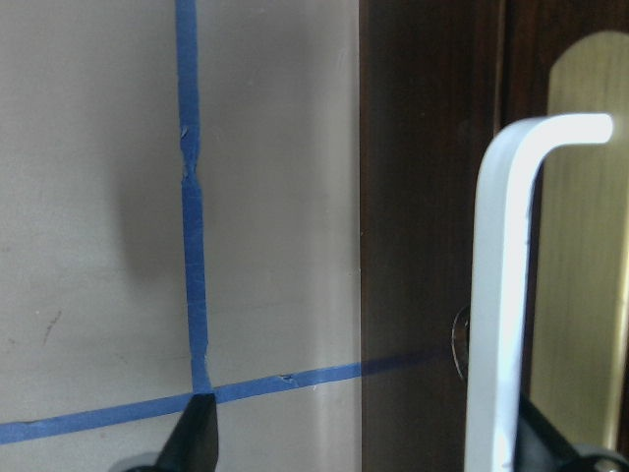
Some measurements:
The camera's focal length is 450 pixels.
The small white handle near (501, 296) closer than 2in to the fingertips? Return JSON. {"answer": false}
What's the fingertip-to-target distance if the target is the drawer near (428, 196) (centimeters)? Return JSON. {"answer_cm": 9.3}
